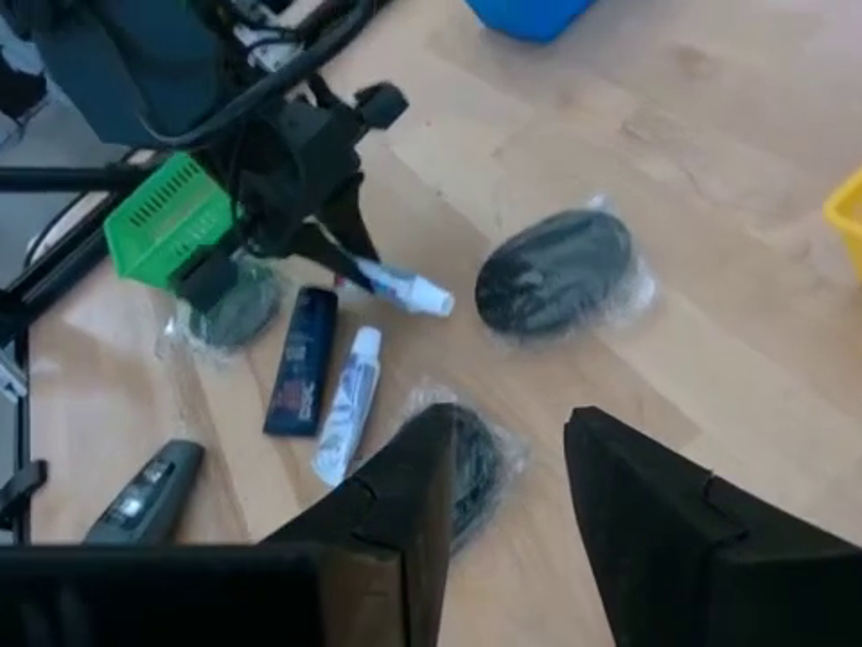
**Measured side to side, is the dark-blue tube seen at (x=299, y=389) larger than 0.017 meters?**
Yep.

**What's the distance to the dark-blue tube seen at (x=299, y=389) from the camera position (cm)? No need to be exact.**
Somewhere near 38 centimeters.

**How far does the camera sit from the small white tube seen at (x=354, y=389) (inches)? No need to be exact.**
Depth: 14 inches.

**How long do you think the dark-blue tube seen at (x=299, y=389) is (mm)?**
101 millimeters.

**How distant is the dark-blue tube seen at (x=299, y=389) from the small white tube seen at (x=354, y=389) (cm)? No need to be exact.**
It comes to 5 centimeters.

